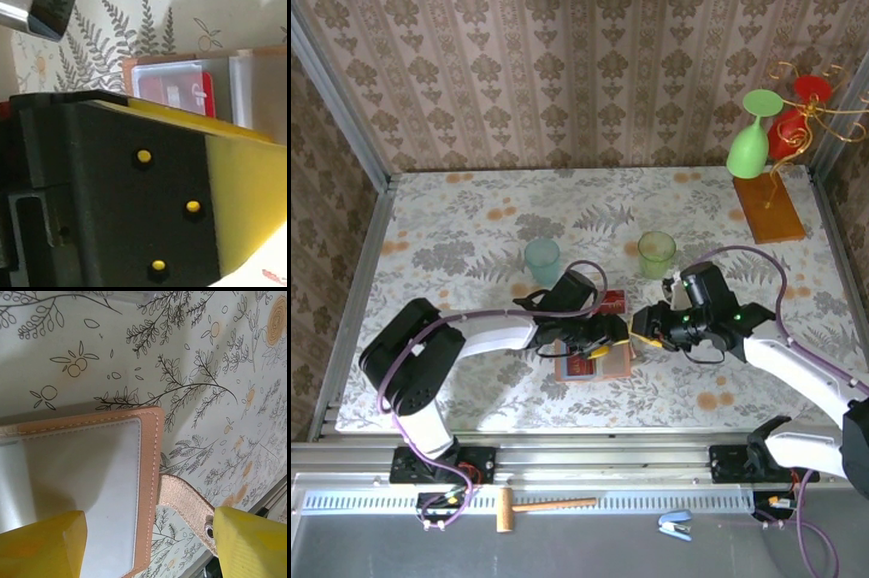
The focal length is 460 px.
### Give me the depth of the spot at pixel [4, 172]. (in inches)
5.4 inches

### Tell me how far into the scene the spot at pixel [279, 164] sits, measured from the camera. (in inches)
4.9 inches

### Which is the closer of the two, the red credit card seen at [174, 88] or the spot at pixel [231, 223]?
the spot at pixel [231, 223]

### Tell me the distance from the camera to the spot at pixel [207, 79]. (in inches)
8.4 inches

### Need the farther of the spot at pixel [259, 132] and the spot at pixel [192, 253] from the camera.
the spot at pixel [259, 132]

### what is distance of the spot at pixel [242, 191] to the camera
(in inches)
4.5 inches

